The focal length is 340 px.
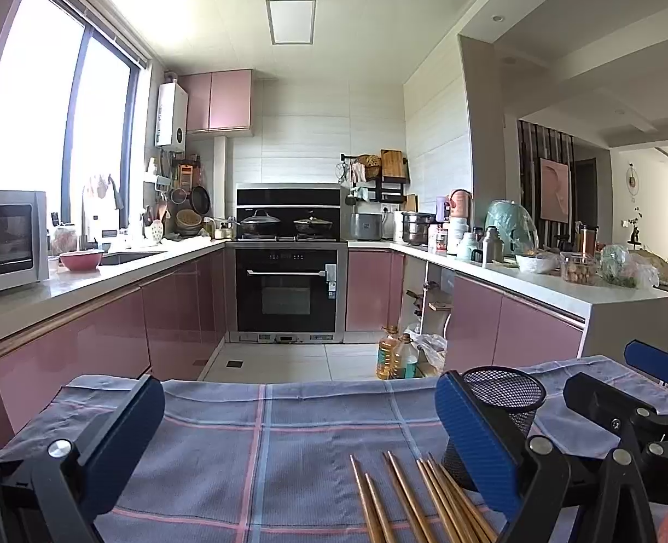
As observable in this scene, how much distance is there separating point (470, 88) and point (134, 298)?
2.086 m

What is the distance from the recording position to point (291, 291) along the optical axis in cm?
249.2

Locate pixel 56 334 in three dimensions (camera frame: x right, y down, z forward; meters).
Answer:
(-0.589, 0.132, 0.528)

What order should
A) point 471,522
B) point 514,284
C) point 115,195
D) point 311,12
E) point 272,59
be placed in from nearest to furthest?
point 471,522 → point 514,284 → point 115,195 → point 311,12 → point 272,59

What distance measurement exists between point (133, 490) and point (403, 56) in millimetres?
2900

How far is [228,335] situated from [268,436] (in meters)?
2.306

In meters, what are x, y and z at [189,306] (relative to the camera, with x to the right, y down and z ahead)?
(-0.735, 0.176, 1.596)

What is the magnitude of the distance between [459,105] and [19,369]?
2368 millimetres

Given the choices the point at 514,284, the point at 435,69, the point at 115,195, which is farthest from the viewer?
the point at 435,69

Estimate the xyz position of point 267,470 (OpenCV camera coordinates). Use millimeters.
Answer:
(-59, 187, 272)

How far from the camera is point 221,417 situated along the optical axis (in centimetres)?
35.3

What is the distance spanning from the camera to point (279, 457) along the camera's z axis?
0.964 feet

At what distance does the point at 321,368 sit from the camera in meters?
2.151

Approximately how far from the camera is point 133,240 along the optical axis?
198.1cm

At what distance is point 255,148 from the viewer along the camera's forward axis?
9.333 feet

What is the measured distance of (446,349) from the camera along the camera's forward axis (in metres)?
1.627

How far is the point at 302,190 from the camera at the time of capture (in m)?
2.804

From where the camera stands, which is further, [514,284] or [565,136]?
[565,136]

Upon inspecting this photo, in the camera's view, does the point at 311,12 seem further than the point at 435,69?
No

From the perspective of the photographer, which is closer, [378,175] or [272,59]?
[272,59]

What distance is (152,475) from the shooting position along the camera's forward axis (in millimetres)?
233

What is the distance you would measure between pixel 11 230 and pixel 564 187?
4.546 meters

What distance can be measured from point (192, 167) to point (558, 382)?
2.926 metres
